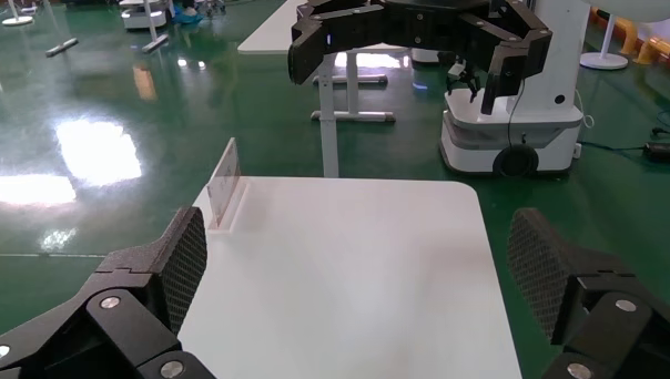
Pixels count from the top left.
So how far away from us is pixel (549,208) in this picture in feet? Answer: Roughly 5.3 ft.
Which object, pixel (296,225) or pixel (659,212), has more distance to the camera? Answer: Pixel (659,212).
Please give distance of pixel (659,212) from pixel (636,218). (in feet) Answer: Roughly 0.3 ft.
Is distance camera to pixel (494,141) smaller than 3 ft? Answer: No.
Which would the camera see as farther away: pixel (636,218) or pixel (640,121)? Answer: Pixel (640,121).
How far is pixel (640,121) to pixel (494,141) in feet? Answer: Roughly 3.0 ft.
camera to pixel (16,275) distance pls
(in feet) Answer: Roughly 5.1 ft.
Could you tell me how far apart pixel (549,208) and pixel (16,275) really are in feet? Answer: Roughly 5.8 ft.
